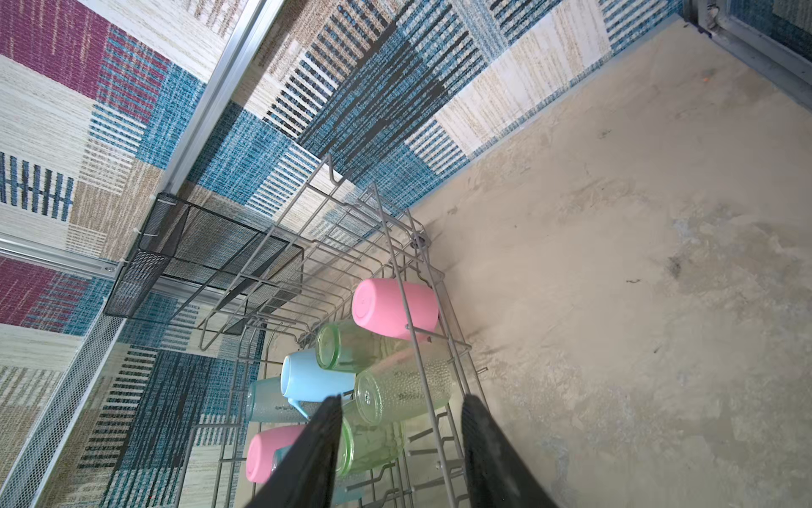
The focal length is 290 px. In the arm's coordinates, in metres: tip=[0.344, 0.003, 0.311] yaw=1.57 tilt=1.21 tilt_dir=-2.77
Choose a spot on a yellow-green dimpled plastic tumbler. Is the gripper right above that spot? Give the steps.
Yellow-green dimpled plastic tumbler: at (390, 397)
Going straight down, the gripper lands at: (611, 437)
Gap right in the picture ≈ -0.163 m
Gap up in the picture ≈ 0.037 m
Picture right, in the arm's axes = (cos(yaw), sin(yaw)) = (cos(1.57), sin(1.57)) = (0.001, 1.000)
Picture up, in the arm's axes = (-sin(yaw), cos(yaw)) = (-1.000, 0.001)
Move = gap right × picture right + gap up × picture up = -0.163 × (0.001, 1.000) + 0.037 × (-1.000, 0.001) = (-0.037, -0.163) m
Target = tip + move = (0.344, 0.003) + (-0.037, -0.163) = (0.307, -0.160) m
Distance to move = √((-0.037)² + (-0.163)²) = 0.167 m
Lined up (within 0.02 m)? 0.167 ≥ 0.02, so no
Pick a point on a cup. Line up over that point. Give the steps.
Cup: at (379, 313)
Going straight down, the gripper lands at: (611, 437)
Gap right in the picture ≈ -0.175 m
Gap up in the picture ≈ 0.127 m
Picture right, in the arm's axes = (cos(yaw), sin(yaw)) = (cos(1.57), sin(1.57)) = (0.001, 1.000)
Picture up, in the arm's axes = (-sin(yaw), cos(yaw)) = (-1.000, 0.001)
Move = gap right × picture right + gap up × picture up = -0.175 × (0.001, 1.000) + 0.127 × (-1.000, 0.001) = (-0.127, -0.175) m
Target = tip + move = (0.344, 0.003) + (-0.127, -0.175) = (0.217, -0.172) m
Distance to move = √((-0.127)² + (-0.175)²) = 0.216 m
Lined up before the move (within 0.02 m)? 0.216 ≥ 0.02, so no
